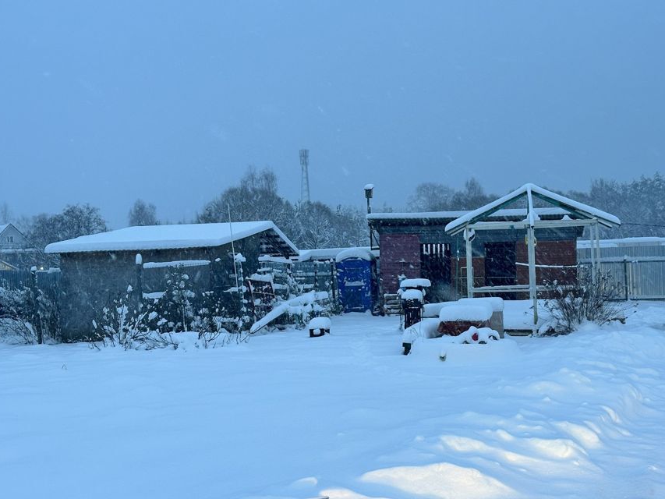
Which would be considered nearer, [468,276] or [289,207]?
[468,276]

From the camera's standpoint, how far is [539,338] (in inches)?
492

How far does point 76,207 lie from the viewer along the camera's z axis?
1940 inches

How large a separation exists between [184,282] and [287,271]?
5155 millimetres

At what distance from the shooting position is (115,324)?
14.5 m

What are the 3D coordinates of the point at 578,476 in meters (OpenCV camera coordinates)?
(1.67, 1.54, 4.46)

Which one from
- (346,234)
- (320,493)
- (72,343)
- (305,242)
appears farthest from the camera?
(346,234)

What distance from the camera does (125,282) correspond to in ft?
50.2

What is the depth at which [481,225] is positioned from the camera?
1488 centimetres

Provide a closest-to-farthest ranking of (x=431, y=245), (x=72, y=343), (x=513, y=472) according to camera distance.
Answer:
1. (x=513, y=472)
2. (x=72, y=343)
3. (x=431, y=245)

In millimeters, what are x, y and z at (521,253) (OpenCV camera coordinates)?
(6320, 143, 21933)

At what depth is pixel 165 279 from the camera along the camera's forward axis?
14.9 metres

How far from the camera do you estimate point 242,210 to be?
4760cm

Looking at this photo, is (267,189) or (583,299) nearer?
(583,299)

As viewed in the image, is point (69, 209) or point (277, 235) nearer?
point (277, 235)

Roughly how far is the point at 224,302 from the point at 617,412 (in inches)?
410

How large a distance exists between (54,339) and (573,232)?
16.0m

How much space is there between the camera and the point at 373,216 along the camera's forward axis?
20865 mm

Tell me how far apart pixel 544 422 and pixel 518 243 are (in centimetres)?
1704

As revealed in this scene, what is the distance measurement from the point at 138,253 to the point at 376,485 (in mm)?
12559

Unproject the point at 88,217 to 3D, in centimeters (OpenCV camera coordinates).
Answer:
(-1825, -242, 4905)

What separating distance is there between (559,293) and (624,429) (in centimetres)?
741

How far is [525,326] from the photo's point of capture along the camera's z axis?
526 inches
